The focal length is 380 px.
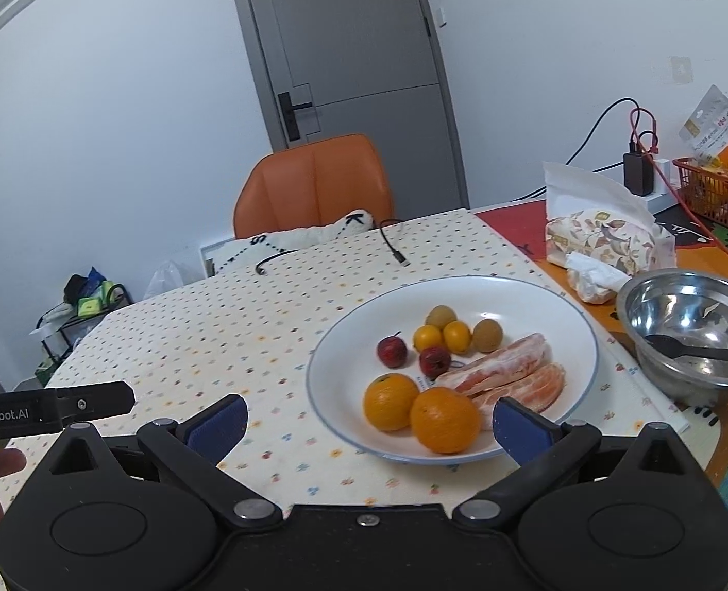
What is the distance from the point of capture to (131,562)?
0.037m

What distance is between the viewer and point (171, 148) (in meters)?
1.602

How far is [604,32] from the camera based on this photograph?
610mm

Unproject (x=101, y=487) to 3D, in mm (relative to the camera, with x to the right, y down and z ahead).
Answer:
(-48, 35, 52)

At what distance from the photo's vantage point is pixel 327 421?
0.225m

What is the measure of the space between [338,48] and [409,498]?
6.054 ft

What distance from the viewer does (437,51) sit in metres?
1.578

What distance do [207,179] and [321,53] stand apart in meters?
0.810

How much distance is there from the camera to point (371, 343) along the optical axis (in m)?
0.326

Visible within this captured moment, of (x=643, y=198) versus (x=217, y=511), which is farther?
(x=643, y=198)

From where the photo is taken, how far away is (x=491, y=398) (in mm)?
225

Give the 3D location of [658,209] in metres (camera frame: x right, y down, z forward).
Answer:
(0.480, -0.145, 0.482)

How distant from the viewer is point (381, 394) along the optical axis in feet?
0.787

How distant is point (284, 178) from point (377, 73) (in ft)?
3.101

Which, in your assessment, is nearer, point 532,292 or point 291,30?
point 532,292

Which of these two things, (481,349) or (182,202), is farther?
(182,202)

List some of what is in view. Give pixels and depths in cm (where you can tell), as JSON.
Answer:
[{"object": "steel bowl", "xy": [687, 307], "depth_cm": 23.3}, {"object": "table", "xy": [234, 328], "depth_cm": 45.6}, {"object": "red basket", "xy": [708, 199]}, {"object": "white plate", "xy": [553, 302], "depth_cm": 28.2}, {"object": "floral tissue pack", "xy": [599, 240], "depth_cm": 33.8}, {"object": "black spoon", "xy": [703, 352]}]

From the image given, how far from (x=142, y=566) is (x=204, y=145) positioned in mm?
1908
